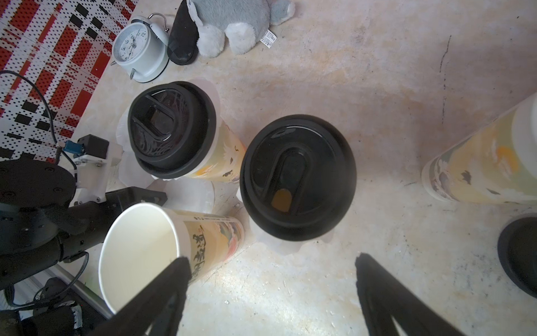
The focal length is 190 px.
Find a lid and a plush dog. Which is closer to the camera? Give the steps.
Lid: at (299, 166), depth ~ 13.3 cm
Plush dog: at (241, 19), depth ~ 34.4 cm
Depths: 13.3 < 34.4
Answer: lid
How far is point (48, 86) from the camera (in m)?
0.457
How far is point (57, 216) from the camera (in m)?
0.207
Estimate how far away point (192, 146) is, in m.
0.166
